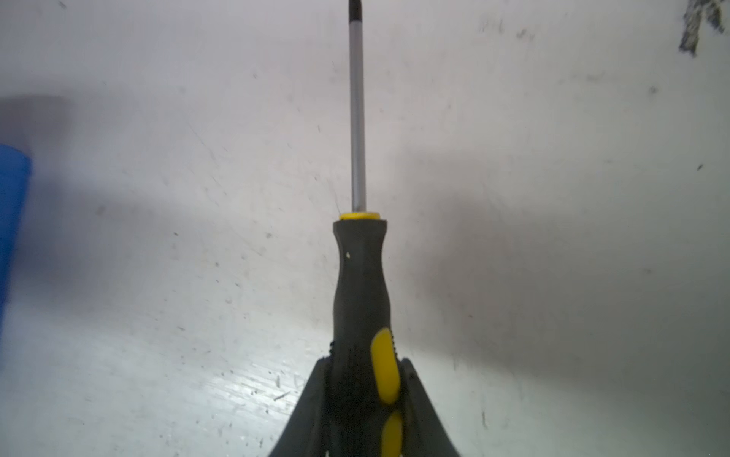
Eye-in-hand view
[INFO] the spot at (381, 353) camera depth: 7.5 centimeters
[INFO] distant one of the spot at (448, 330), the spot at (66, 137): the spot at (66, 137)
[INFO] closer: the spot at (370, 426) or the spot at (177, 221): the spot at (370, 426)
